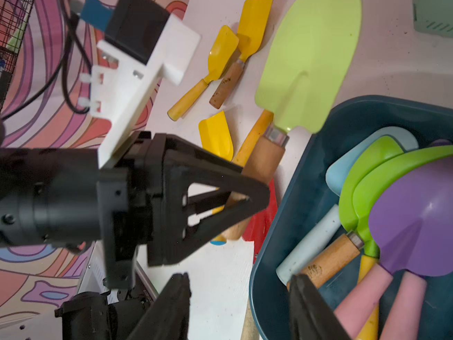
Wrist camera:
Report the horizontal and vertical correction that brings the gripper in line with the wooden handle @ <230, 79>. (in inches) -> 1.1 inches left, then 0.6 inches up
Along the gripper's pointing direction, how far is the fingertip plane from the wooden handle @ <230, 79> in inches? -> Approx. 14.0 inches
